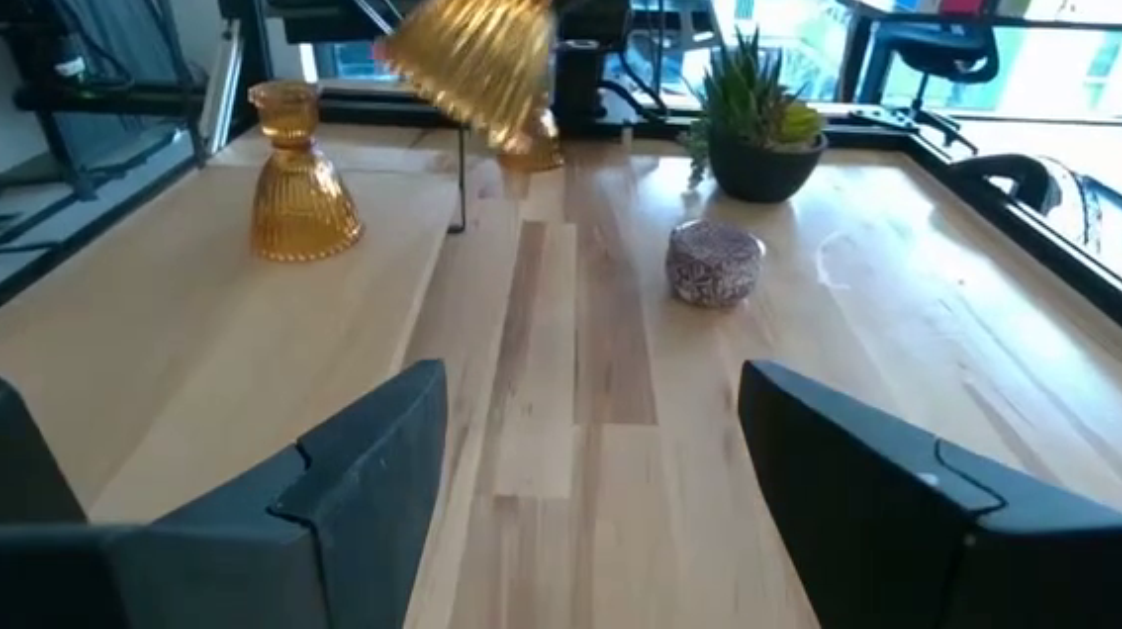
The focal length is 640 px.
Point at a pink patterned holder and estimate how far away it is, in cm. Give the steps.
Pixel: (715, 256)
Edge pixels: (668, 257), (758, 272)
Apparent span = sqrt((758 - 668)**2 + (272 - 257)**2) = 91 px
Real span ~ 5.8 cm
Depth = focal length * real span / apparent span = 640 * 5.8 / 91 = 40.8 cm
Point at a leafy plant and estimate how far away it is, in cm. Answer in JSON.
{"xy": [758, 115], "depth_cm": 54.0}
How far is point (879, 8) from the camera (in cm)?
223.7
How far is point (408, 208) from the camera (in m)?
0.44
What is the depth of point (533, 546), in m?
0.27
